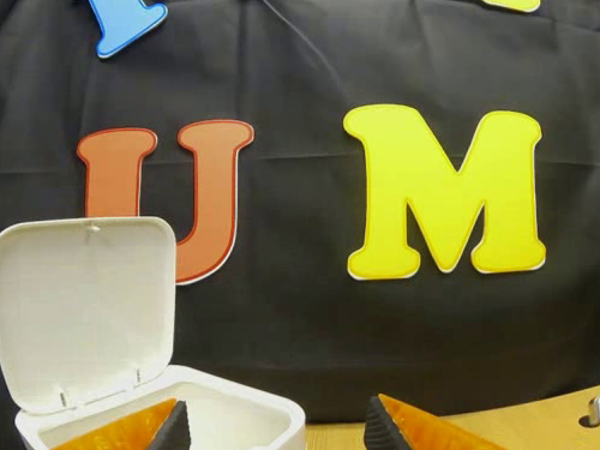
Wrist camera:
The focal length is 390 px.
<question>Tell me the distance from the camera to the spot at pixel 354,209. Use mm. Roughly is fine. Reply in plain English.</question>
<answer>The spot at pixel 354,209 sits 563 mm from the camera.</answer>
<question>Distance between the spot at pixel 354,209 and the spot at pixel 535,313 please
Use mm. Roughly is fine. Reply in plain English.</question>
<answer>Measured point to point, the spot at pixel 354,209 and the spot at pixel 535,313 are 383 mm apart.</answer>
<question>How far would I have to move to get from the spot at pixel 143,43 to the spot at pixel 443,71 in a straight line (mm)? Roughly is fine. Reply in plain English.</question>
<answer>The Euclidean distance from the spot at pixel 143,43 to the spot at pixel 443,71 measures 538 mm.</answer>
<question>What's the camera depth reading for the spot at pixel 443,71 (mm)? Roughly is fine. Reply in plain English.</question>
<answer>As far as I can tell, the spot at pixel 443,71 is 570 mm from the camera.</answer>
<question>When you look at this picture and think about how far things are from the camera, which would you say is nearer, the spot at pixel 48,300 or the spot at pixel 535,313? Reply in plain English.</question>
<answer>The spot at pixel 48,300 and the spot at pixel 535,313 differ in depth, and the closer of them is the spot at pixel 48,300.</answer>
